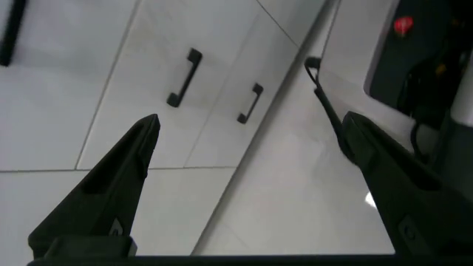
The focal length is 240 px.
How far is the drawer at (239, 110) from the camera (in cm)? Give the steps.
Real span ≈ 33.2 cm
Edges: (213, 166), (279, 29)
Span in pixels = √((279 - 213)² + (166 - 29)²) = 152 px
Distance = focal length × real span / span in pixels = 240 × 33.2 / 152 = 52.4 cm
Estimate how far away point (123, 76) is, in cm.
33.5
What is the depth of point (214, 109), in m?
0.49
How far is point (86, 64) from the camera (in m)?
0.30
